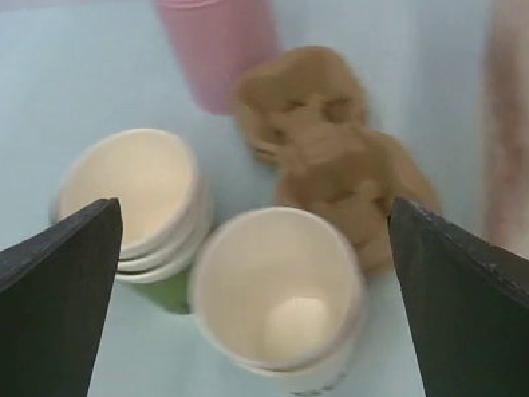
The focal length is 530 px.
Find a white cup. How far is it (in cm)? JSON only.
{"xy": [279, 301], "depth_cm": 34.1}
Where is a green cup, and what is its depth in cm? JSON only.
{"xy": [174, 294], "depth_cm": 35.0}
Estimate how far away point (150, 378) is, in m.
0.383
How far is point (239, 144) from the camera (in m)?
0.494
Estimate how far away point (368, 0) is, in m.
0.575
